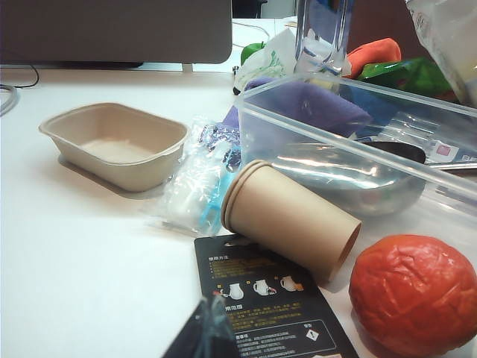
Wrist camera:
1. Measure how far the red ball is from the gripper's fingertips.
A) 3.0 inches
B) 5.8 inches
B)
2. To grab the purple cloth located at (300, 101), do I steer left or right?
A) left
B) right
B)
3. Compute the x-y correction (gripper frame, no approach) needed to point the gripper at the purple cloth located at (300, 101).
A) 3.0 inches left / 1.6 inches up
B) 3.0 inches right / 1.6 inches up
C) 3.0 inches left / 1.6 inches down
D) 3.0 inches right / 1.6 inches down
D)
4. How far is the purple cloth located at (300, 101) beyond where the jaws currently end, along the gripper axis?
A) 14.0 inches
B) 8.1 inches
A)
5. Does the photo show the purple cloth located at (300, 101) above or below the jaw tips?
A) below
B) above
B)
